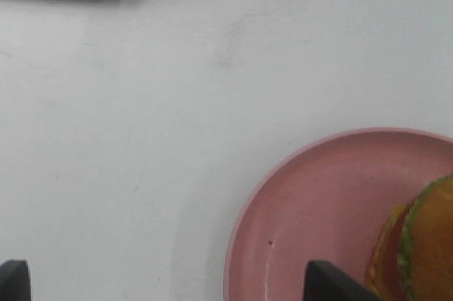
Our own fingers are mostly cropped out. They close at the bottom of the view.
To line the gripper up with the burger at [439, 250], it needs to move 135 millimeters right.
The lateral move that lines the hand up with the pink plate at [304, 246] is 93 millimeters right.
